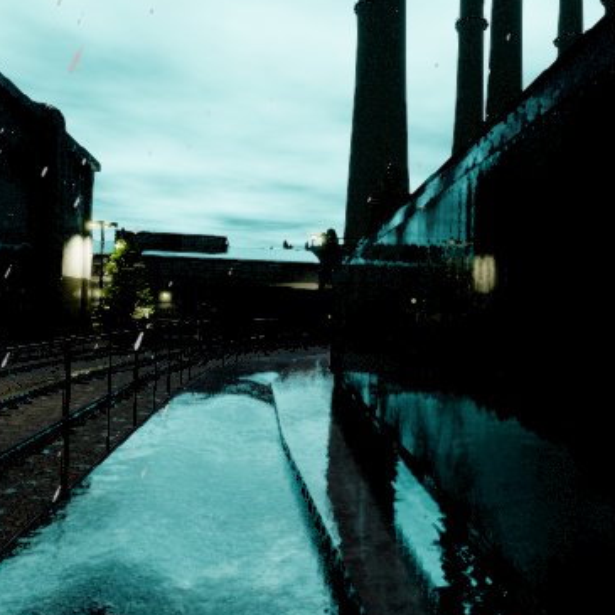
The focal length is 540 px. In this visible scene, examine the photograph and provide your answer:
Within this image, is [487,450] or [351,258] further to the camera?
[351,258]

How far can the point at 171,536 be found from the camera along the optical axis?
6792 millimetres

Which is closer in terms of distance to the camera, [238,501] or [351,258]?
[238,501]

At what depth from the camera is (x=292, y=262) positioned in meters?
56.6

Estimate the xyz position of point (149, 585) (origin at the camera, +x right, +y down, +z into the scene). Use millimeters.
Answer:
(-1531, 2810, 5674)

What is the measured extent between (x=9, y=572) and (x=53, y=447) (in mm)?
4460

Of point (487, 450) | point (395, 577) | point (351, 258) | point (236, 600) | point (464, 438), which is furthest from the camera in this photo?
point (351, 258)

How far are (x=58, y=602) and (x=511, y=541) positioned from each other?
14.0ft

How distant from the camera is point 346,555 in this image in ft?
17.9

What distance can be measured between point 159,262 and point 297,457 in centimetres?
4926

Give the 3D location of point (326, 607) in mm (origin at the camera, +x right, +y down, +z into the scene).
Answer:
(223, 2997, 5347)

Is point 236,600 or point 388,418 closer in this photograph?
point 236,600

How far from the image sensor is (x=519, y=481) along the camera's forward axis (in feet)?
9.33

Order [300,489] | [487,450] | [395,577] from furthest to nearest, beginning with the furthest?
1. [300,489]
2. [395,577]
3. [487,450]

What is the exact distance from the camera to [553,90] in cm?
256

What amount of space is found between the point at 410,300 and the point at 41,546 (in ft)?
15.7

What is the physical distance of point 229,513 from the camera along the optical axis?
26.2 feet

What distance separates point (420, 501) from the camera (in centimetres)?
693

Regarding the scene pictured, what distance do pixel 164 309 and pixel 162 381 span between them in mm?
38201

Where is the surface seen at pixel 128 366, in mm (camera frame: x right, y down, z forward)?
(-6985, 2467, 23172)

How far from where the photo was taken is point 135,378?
470 inches

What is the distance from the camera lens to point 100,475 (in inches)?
349

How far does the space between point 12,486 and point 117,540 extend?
240 centimetres
